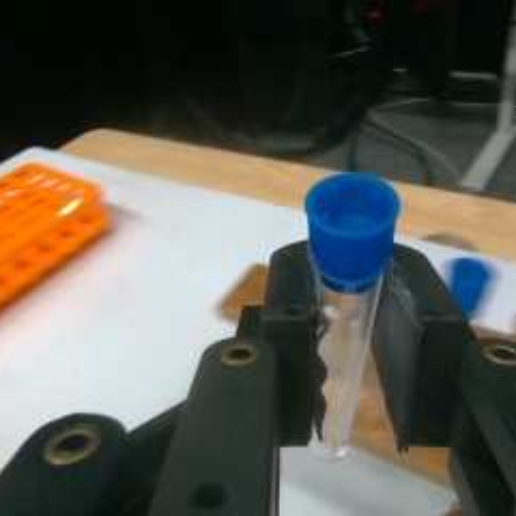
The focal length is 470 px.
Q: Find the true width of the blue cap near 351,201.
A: 1.2 cm
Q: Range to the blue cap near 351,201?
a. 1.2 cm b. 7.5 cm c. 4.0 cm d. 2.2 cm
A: b.
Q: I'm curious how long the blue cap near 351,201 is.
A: 1.9 cm
